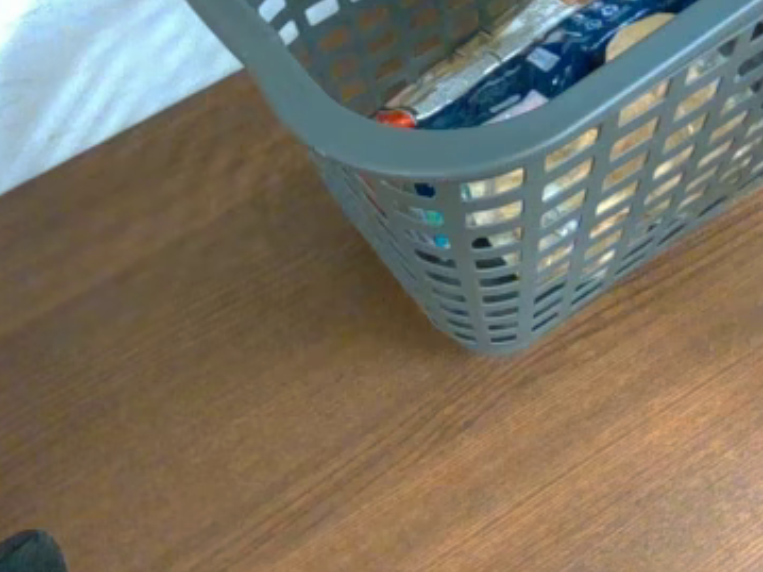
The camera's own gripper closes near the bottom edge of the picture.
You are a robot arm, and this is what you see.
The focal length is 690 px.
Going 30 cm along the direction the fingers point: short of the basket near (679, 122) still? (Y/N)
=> N
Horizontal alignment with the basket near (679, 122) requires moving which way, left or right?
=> Hmm, right.
